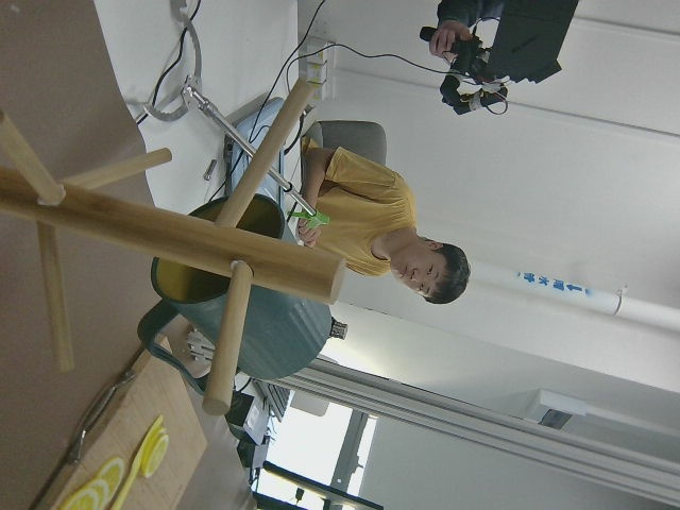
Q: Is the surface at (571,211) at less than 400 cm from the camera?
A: Yes.
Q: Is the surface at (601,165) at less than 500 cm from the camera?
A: Yes.
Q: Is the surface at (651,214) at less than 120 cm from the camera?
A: No.
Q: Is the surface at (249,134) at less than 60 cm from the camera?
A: No.
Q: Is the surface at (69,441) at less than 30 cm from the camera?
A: No.
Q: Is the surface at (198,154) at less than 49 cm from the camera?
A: No.
